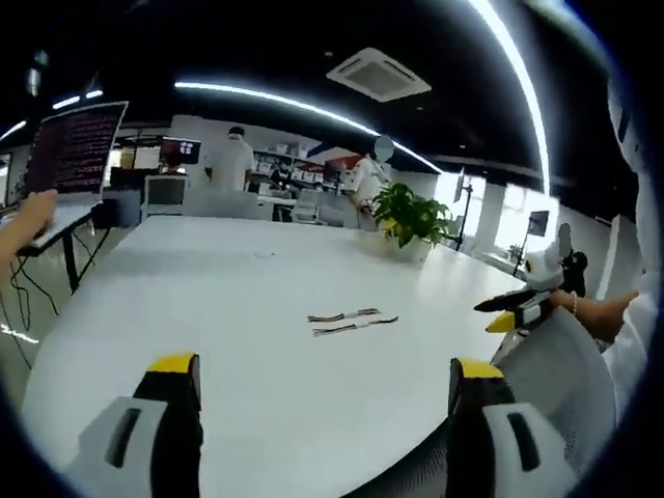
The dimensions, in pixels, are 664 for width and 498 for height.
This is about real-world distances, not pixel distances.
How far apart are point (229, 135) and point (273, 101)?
191.6cm

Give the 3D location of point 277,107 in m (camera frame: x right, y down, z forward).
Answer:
(-1.142, -3.216, 3.850)

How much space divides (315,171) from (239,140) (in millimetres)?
2893

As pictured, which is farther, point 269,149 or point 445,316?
point 269,149

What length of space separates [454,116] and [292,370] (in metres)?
3.930

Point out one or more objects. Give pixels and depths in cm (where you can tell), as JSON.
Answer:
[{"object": "potted plant", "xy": [410, 216], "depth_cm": 83.6}, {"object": "laptop", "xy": [73, 145]}, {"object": "white table", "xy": [208, 301], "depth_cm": 33.4}]

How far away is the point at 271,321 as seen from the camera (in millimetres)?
332

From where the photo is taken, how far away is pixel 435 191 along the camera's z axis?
5.095 metres

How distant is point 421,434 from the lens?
16.5 cm

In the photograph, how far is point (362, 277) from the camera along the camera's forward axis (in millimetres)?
620

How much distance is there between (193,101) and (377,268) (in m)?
5.307

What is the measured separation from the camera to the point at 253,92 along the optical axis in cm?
314.8

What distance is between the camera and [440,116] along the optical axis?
9.087ft

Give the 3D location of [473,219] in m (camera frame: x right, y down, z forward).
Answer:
(3.187, -0.827, 4.098)

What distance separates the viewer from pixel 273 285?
453mm

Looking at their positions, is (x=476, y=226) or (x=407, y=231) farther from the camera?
(x=476, y=226)

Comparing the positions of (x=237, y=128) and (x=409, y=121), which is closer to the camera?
(x=237, y=128)

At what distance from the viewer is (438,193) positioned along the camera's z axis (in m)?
5.004
